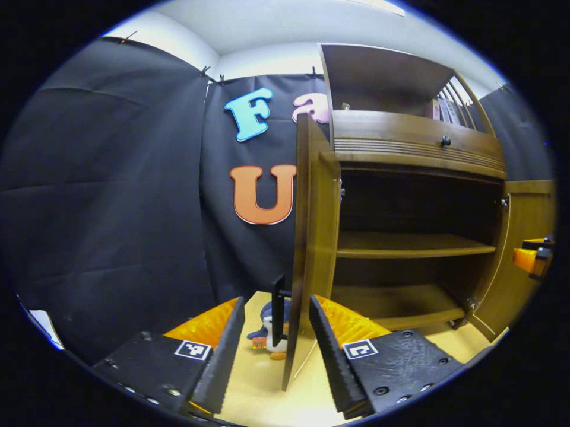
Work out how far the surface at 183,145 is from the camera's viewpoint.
0.665m
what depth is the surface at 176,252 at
0.639m
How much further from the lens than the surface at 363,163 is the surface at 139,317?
0.092m
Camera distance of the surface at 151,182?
0.557m
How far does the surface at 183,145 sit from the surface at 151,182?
0.232m
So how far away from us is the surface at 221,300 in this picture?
0.888m
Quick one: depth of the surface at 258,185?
0.820m
